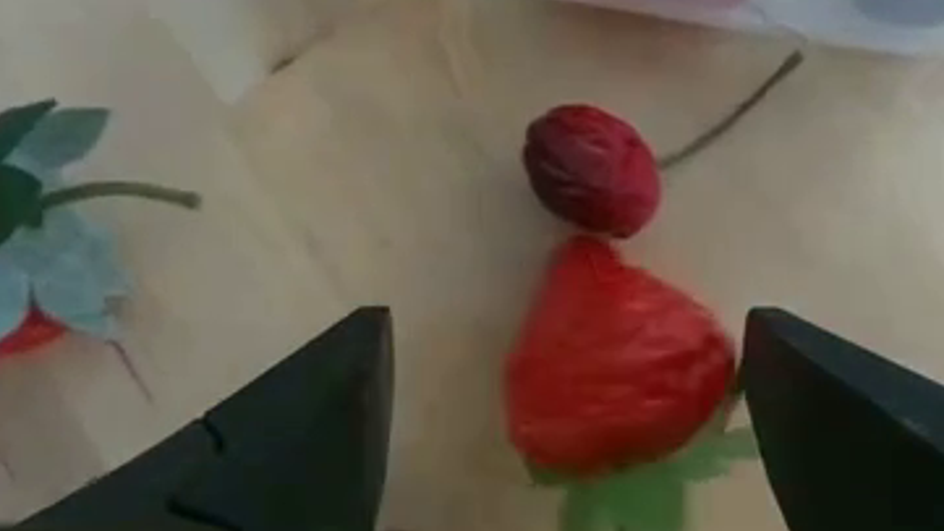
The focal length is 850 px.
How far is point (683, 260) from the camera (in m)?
0.138
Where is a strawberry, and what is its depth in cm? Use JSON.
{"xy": [613, 359], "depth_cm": 11.2}
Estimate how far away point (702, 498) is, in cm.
13.1
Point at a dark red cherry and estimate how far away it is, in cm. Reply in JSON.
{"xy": [592, 168], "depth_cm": 12.3}
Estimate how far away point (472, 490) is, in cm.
13.1
